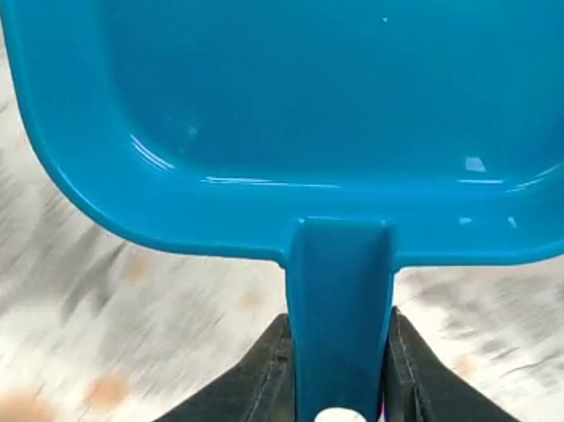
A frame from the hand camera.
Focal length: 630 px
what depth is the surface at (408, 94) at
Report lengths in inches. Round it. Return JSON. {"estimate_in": 5}
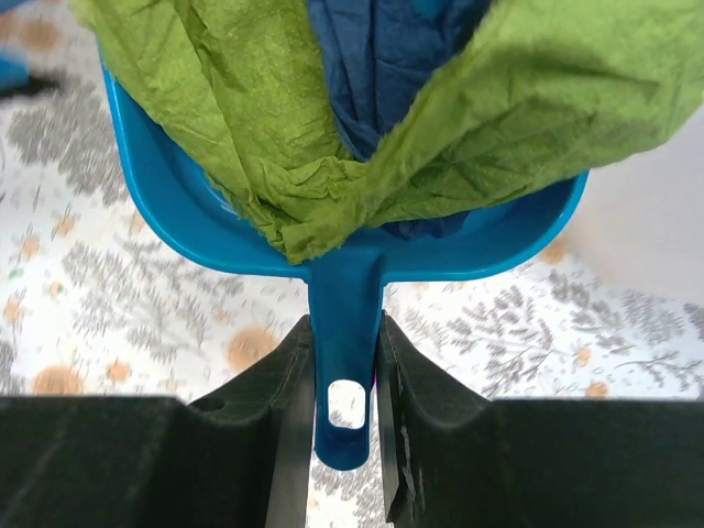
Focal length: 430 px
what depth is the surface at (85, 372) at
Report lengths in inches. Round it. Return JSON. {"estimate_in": 15}
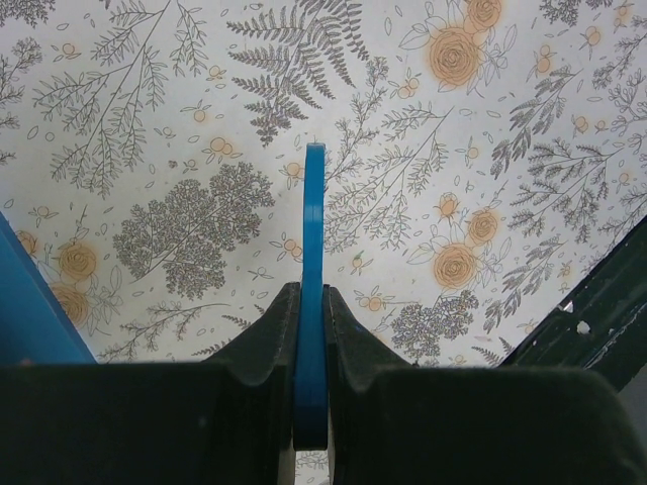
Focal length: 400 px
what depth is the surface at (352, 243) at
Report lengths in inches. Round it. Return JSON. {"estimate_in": 13}
